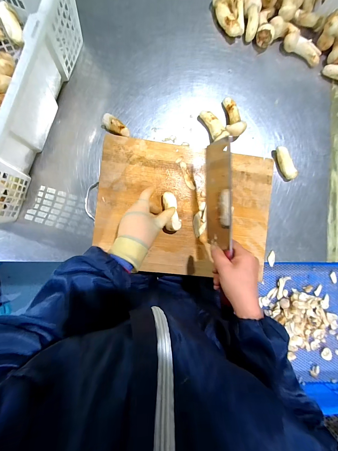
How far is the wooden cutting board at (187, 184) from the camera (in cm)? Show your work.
Edges: (97, 198), (268, 219)
Actual span ≈ 38.1 cm
Span in the image = √((268 − 97)² + (219 − 198)²) = 172 px
Focal length ≈ 220 px
Distance = focal length × actual span ÷ span in the image = 220 × 38.1 ÷ 172 = 48.7 cm
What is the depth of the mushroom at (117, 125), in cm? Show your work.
Edges: (102, 117), (129, 136)
Actual span ≈ 7.2 cm
Span in the image = √((129 − 102)² + (136 − 117)²) = 33 px
Distance = focal length × actual span ÷ span in the image = 220 × 7.2 ÷ 33 = 48.0 cm
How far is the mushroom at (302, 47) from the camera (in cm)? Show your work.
Edges: (284, 38), (319, 59)
Actual span ≈ 9.6 cm
Span in the image = √((319 − 284)² + (59 − 38)²) = 41 px
Distance = focal length × actual span ÷ span in the image = 220 × 9.6 ÷ 41 = 51.5 cm
